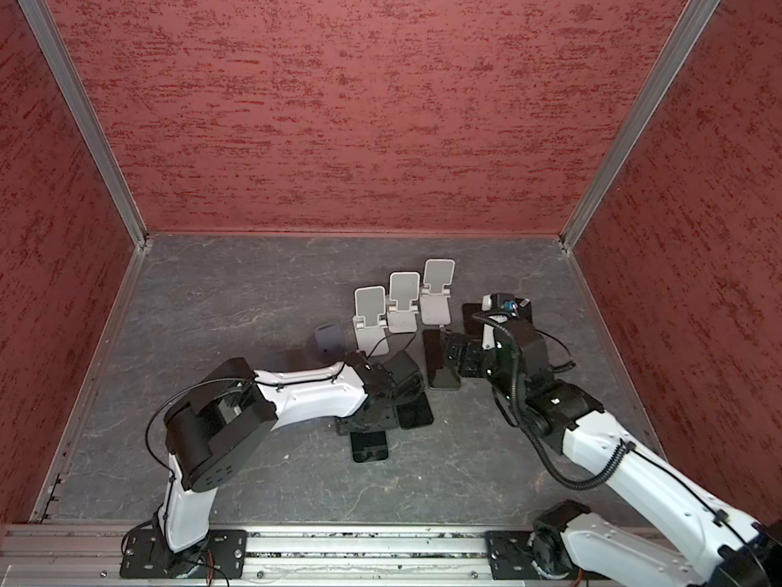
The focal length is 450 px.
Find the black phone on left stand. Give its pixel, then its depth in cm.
(431, 361), 98.0 cm
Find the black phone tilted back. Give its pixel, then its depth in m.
(410, 418), 0.891 m
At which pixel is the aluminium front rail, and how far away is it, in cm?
(49, 553), 76.5 cm
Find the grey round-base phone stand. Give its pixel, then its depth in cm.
(328, 338), 95.5 cm
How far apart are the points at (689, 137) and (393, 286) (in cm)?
63.4
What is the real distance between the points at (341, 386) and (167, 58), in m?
0.73
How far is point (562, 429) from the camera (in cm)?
55.5
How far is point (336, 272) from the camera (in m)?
1.16
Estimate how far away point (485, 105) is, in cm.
96.1
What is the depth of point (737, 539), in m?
0.42
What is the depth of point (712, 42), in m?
0.81
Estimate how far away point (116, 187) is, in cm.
112.2
